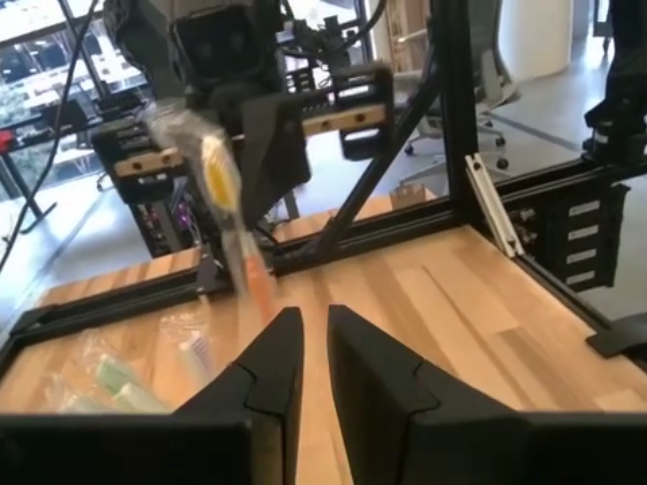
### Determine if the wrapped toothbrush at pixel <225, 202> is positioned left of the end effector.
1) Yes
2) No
1

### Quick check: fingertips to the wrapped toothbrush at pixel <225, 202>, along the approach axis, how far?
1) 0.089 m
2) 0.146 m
1

